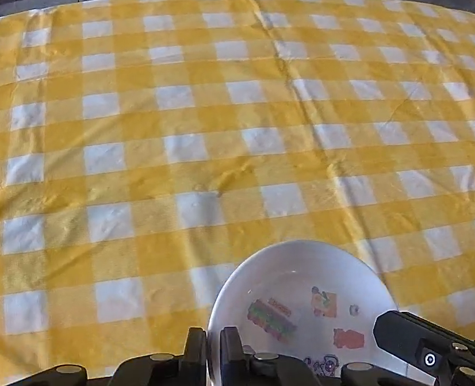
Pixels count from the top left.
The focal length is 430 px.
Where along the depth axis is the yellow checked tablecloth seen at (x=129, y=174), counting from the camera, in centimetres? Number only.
30.4
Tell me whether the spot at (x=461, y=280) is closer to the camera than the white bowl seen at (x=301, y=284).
No
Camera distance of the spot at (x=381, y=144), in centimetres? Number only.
36.3
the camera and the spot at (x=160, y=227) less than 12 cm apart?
No
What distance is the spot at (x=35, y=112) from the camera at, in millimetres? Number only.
324
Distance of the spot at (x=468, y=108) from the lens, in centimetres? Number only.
42.1
